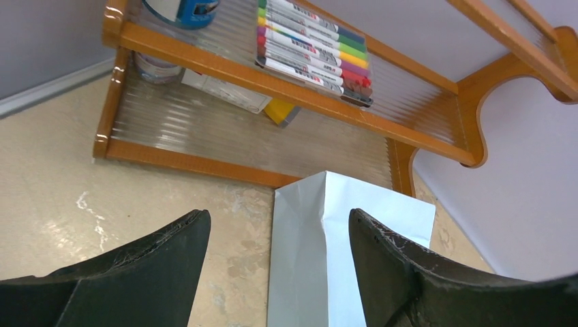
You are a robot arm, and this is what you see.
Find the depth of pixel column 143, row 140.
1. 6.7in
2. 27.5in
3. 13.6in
3
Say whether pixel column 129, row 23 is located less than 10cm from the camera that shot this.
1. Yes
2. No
2
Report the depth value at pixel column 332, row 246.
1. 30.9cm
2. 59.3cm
1
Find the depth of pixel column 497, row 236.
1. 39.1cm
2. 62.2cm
2
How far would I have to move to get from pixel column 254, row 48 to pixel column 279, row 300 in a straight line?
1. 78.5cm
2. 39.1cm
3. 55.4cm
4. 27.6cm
4
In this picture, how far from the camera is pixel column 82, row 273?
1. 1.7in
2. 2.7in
2
